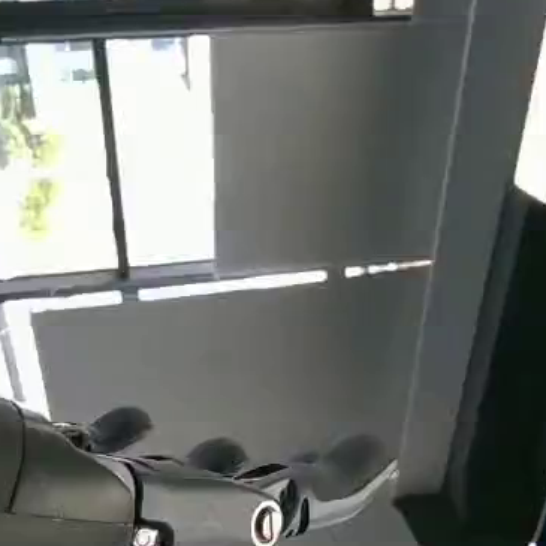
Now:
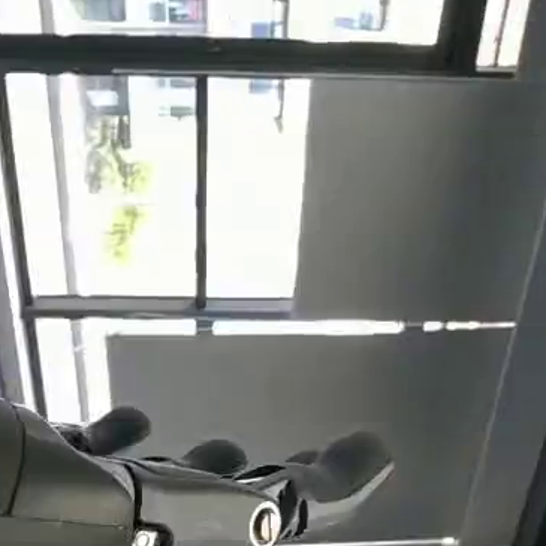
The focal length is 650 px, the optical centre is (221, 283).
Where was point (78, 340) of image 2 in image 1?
[3, 323]
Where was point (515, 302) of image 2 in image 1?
[429, 239]
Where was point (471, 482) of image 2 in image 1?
[403, 417]
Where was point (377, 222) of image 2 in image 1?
[292, 174]
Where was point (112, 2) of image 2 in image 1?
out of view
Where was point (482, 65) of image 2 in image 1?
[379, 9]
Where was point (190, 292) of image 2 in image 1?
[112, 263]
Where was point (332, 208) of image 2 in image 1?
[246, 164]
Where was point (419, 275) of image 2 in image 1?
[337, 224]
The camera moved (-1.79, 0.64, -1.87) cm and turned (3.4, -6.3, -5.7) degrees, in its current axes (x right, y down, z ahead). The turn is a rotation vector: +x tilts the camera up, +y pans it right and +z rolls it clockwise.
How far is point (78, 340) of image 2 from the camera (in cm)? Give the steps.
Match in image 1: (3, 323)
Lens distortion: small
Without the rotation = (3, 323) rotated by (-3.4, 6.3, 5.7) degrees = (74, 342)
Parallax in x = 74 − 78 = -4 px, too small to triangulate
Estimated depth ≈ 242.6 cm
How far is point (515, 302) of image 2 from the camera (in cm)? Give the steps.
Match in image 1: (429, 239)
Lens distortion: small
Without the rotation = (429, 239) rotated by (-3.4, 6.3, 5.7) degrees = (512, 302)
Parallax in x = 512 − 515 = -3 px, too small to triangulate
Estimated depth ≈ 234.3 cm
